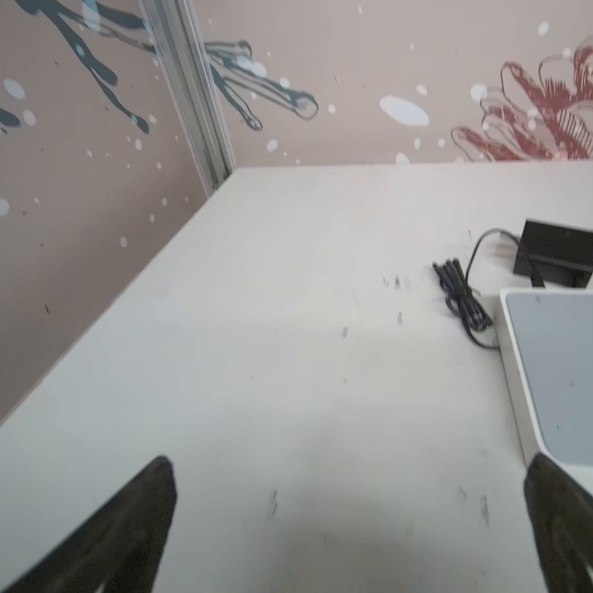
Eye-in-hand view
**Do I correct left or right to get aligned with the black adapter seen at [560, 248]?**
right

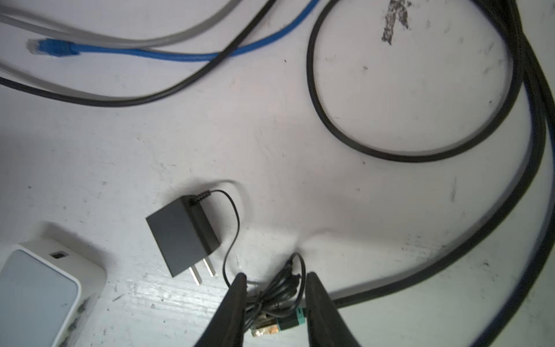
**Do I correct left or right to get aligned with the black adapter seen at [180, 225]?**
left

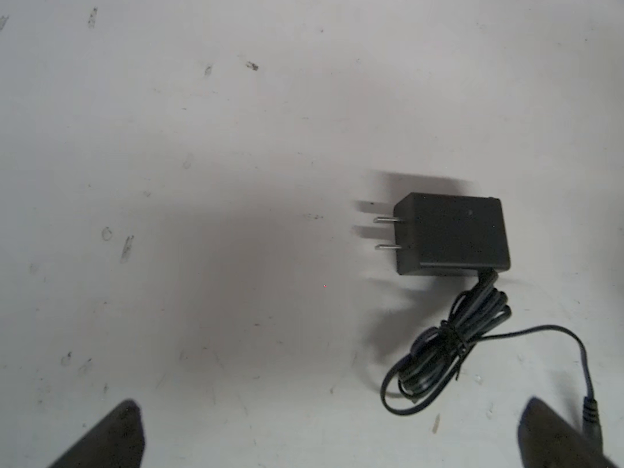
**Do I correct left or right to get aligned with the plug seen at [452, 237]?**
right

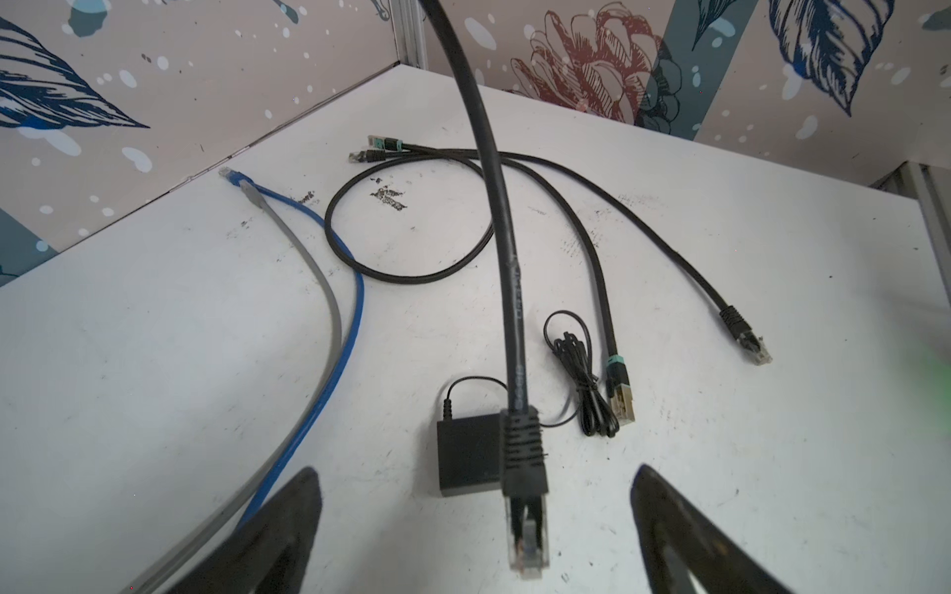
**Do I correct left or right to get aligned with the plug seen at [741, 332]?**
right

